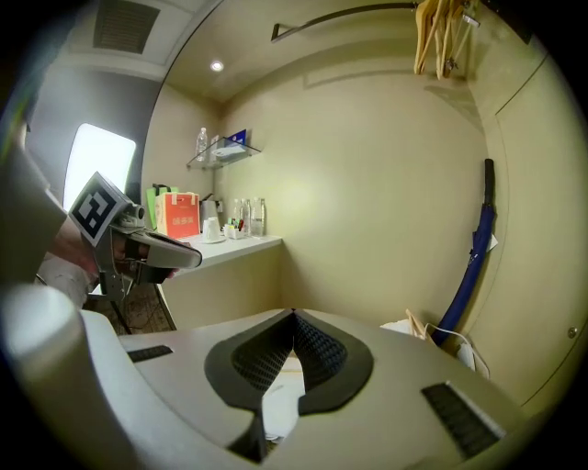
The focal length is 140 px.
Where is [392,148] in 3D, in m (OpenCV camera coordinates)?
(0.368, -0.334, 0.409)

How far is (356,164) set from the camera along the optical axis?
494 millimetres

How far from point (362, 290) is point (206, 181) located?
4.273 feet

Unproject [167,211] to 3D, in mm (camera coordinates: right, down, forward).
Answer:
(-649, -126, 552)

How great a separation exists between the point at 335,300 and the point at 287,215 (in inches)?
19.29

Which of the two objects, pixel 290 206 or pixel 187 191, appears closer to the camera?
pixel 290 206

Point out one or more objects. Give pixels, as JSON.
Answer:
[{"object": "rail", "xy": [340, 12]}]

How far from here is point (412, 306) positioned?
1.450 feet

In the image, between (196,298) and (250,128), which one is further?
(250,128)

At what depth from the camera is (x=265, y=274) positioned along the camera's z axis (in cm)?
66.3

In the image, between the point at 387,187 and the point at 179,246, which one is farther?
the point at 387,187

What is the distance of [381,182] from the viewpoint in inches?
18.00

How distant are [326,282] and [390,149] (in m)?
0.634

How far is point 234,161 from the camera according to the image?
851mm

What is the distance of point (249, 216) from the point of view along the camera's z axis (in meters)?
0.827

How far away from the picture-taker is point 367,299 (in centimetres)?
54.4

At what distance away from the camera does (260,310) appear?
2.171 ft

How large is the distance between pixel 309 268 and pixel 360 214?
352mm
